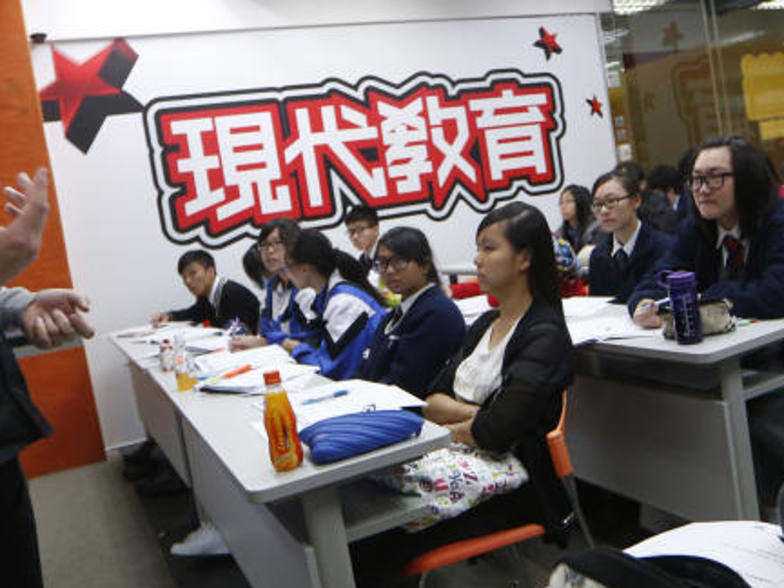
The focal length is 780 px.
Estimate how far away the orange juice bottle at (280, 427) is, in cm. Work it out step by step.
Edge pixels: (270, 370), (289, 471)
Physical size ≈ 21.7 cm
Apparent size = √((289 - 270)² + (471 - 370)²) = 103 px
Depth = focal length · physical size / apparent size = 780 · 21.7 / 103 = 164.3 cm
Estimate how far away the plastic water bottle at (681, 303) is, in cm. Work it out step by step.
Edge pixels: (680, 270), (690, 344)
Physical size ≈ 22.5 cm
Apparent size = √((690 - 680)² + (344 - 270)²) = 75 px
Depth = focal length · physical size / apparent size = 780 · 22.5 / 75 = 234.0 cm
